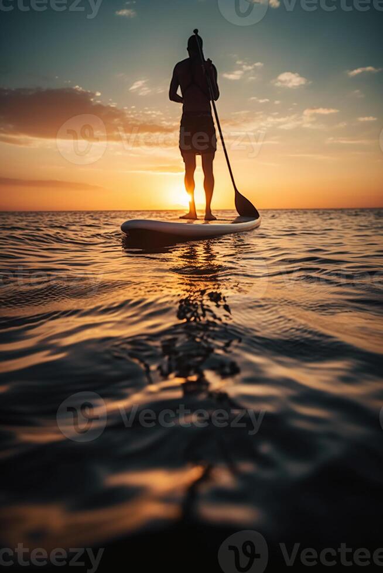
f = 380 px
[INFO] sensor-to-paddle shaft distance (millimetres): 3670
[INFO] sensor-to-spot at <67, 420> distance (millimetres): 1055
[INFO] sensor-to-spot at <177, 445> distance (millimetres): 1002
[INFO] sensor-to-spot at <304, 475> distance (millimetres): 957
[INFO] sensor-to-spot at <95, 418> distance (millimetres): 1059
